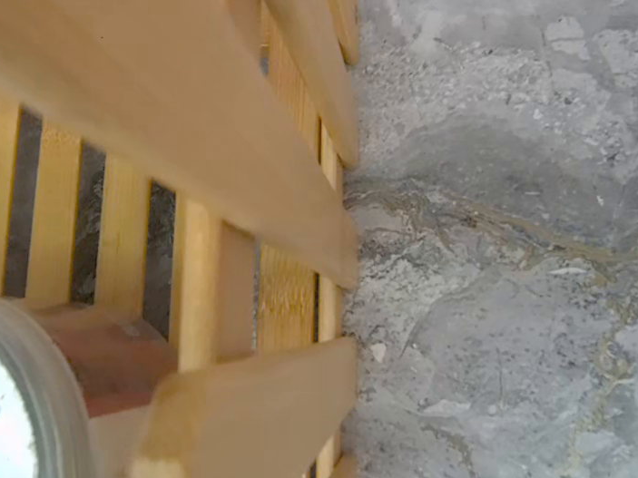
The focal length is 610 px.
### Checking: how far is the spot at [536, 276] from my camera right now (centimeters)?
about 21.8cm

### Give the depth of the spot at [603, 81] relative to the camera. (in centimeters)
about 22.3cm

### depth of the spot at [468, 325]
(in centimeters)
about 22.0cm

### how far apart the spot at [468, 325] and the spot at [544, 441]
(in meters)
about 0.040m

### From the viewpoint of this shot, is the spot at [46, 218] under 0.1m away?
no

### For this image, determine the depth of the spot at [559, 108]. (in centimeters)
about 22.4cm

